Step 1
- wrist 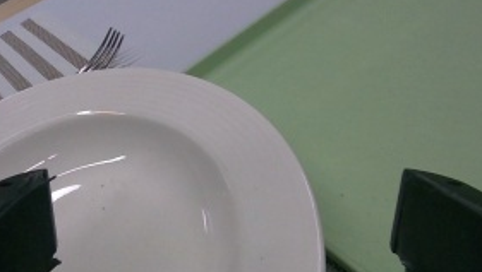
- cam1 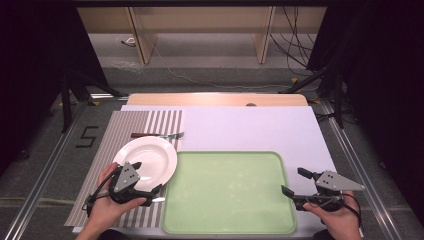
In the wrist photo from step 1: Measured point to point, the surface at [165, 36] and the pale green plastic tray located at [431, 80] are 19.5 centimeters apart.
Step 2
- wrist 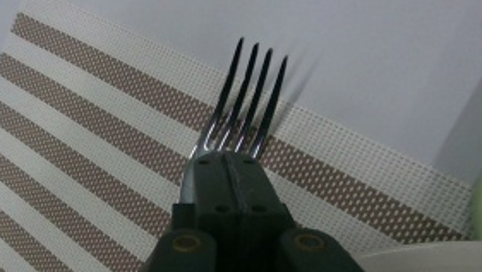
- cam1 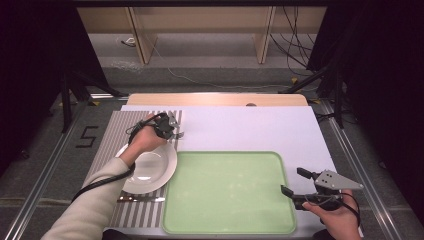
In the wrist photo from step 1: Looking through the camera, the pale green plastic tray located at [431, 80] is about 24.4 centimeters away.
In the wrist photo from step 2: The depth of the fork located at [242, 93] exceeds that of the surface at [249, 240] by 8.0 centimeters.
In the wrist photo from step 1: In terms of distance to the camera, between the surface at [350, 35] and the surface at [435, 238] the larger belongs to the surface at [350, 35].
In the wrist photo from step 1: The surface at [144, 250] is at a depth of 16.9 centimeters.
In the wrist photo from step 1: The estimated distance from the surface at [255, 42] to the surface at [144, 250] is 17.4 centimeters.
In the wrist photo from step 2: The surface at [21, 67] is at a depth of 19.3 centimeters.
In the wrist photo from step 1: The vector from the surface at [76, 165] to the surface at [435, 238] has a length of 17.9 centimeters.
